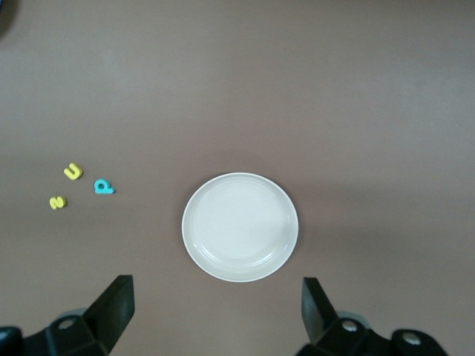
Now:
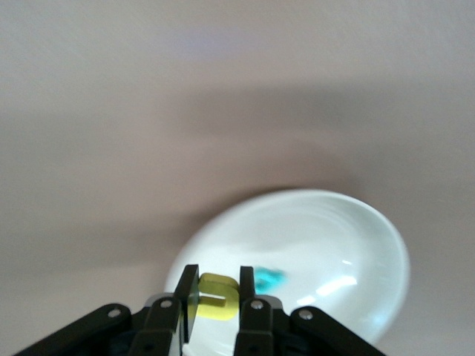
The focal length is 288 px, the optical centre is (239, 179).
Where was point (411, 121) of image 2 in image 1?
[308, 156]
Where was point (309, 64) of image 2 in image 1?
[263, 125]
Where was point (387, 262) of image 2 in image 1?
[293, 223]
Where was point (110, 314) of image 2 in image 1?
on the gripper
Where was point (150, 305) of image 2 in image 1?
on the gripper
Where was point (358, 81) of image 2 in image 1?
[283, 135]
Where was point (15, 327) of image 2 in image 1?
[115, 221]
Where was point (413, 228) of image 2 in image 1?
[311, 211]
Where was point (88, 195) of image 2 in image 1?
[164, 164]
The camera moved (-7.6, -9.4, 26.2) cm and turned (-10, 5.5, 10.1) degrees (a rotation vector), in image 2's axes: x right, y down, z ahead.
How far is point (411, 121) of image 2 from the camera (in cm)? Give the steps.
Match in image 1: (308, 156)
Lens distortion: small
Without the rotation = (308, 156) rotated by (10, -5.5, -10.1) degrees = (272, 96)
Disparity in x = 272 - 411 = -139 px
Pixels from centre = 272 - 239 = 33 px
Depth = (focal length * move right - pixels from centre * move ahead) / disparity = (288 * (-7.6) - 33 * 26.2) / (-139) = (-2188.8 - 864.6) / (-139) = -3053.4 / (-139) = 22.0 cm
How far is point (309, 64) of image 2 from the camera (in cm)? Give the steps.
Match in image 1: (263, 125)
Lens distortion: small
Without the rotation = (263, 125) rotated by (10, -5.5, -10.1) degrees = (221, 70)
Disparity in x = 221 - 309 = -88 px
Pixels from centre = 221 - 239 = -18 px
Depth = (focal length * move right - pixels from centre * move ahead) / disparity = (288 * (-7.6) - (-18) * 26.2) / (-88) = (-2188.8 - (-471.6)) / (-88) = -1717.2 / (-88) = 19.5 cm
